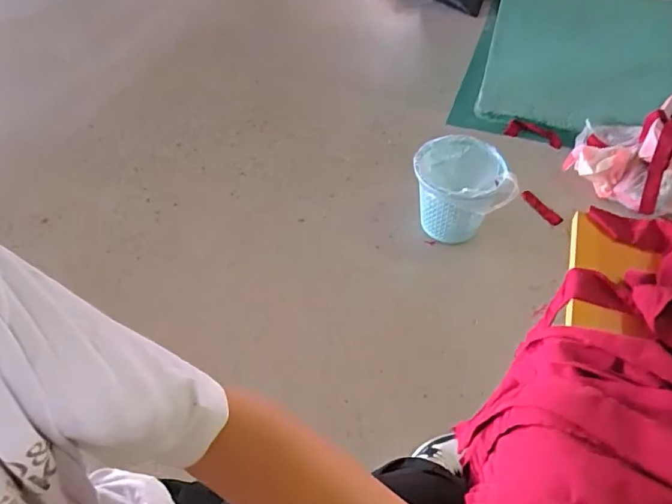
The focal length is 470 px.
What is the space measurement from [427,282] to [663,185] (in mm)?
786

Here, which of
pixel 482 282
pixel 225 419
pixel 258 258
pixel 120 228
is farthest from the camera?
pixel 120 228

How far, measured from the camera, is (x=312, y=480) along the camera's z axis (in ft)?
1.028

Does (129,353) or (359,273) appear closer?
(129,353)

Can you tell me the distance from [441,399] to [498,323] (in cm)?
25.5

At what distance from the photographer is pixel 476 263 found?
53.49 inches

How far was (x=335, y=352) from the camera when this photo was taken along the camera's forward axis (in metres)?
1.342

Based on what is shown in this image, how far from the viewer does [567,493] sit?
37.9cm

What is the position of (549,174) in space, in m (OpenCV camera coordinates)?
(0.739, -0.269, 1.628)

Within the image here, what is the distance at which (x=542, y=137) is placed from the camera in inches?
68.56

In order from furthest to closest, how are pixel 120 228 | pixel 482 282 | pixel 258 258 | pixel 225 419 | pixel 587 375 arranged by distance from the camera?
pixel 120 228, pixel 258 258, pixel 482 282, pixel 587 375, pixel 225 419

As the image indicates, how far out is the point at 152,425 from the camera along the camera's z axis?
0.293 m

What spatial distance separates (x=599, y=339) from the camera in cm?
46.7

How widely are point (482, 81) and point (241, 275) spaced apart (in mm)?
1189

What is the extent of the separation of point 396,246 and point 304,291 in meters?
0.330

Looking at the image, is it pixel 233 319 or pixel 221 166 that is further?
pixel 221 166

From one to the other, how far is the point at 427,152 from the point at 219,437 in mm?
1228

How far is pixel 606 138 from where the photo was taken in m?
1.630

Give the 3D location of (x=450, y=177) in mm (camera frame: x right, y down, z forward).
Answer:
(353, -231, 1450)

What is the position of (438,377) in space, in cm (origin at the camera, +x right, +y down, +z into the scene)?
(27.2, 33.4, 124.8)

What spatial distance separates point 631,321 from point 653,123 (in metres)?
1.284

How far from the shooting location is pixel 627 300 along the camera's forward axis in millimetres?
517

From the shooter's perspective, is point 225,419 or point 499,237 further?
point 499,237
